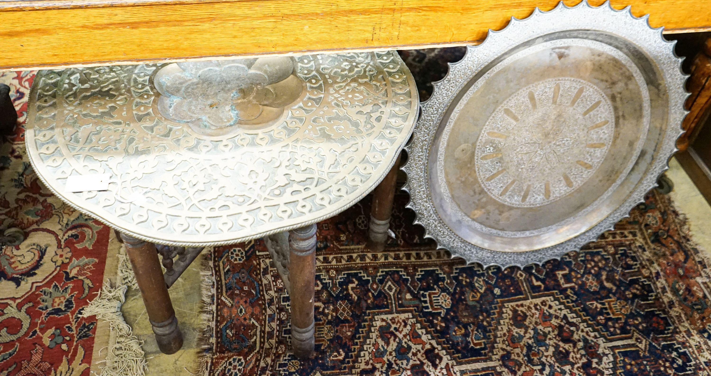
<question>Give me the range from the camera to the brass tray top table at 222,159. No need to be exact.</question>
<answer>About 131 cm</answer>
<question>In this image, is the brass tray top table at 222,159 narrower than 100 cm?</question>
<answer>Yes</answer>
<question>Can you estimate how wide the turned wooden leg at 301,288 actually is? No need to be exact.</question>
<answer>About 4 cm</answer>
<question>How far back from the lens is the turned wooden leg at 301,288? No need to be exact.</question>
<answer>About 144 cm</answer>
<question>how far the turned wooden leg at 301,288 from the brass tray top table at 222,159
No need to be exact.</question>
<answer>About 26 cm</answer>
